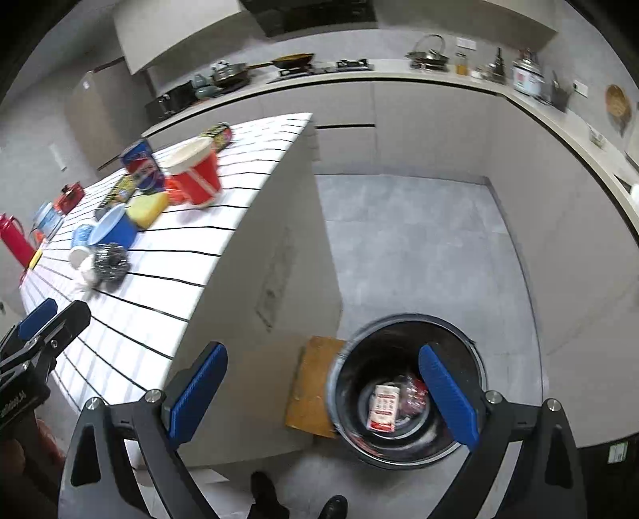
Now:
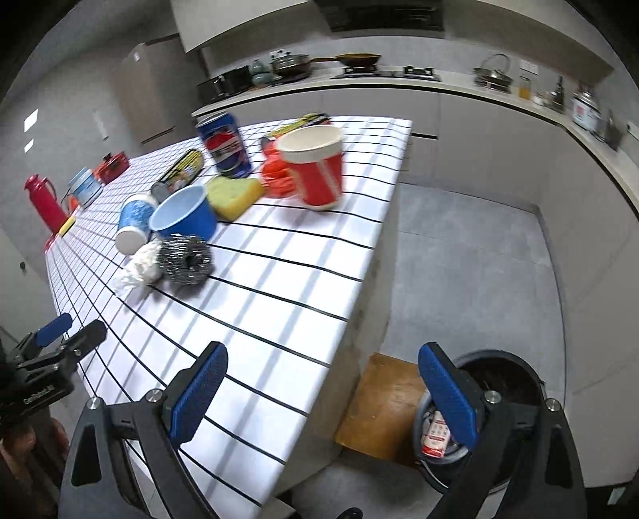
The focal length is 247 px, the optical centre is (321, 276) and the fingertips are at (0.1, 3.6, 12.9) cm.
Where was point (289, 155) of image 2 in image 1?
[170, 170]
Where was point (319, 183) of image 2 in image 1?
[194, 187]
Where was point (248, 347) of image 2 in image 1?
[145, 316]
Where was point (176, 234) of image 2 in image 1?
[103, 244]
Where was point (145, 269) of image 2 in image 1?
[86, 274]
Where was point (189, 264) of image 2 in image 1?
[110, 264]
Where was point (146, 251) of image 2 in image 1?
[86, 261]
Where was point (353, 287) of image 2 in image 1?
[213, 261]
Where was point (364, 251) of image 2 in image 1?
[227, 232]
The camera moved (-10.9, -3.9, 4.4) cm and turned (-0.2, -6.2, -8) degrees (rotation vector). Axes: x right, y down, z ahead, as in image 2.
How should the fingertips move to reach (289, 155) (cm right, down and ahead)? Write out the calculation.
In image 1: (170, 170)
Lens distortion: too large to triangulate
Estimated depth ≈ 21.1 cm
Right of the camera ≈ -3.0 cm
Down from the camera ≈ -11.4 cm
Offset = (right, down, depth) − fingertips = (-3.0, -11.4, 21.1) − (0.1, 3.6, 12.9) = (-3.1, -15.0, 8.2) cm
Would closing now pinch that exact spot? no
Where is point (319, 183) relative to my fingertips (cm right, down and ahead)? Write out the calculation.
In image 1: (194, 187)
Lens distortion: too large to triangulate
Estimated depth ≈ 23.5 cm
Right of the camera ≈ -0.3 cm
Down from the camera ≈ -9.3 cm
Offset = (right, down, depth) − fingertips = (-0.3, -9.3, 23.5) − (0.1, 3.6, 12.9) = (-0.4, -12.9, 10.6) cm
Would closing now pinch that exact spot? no
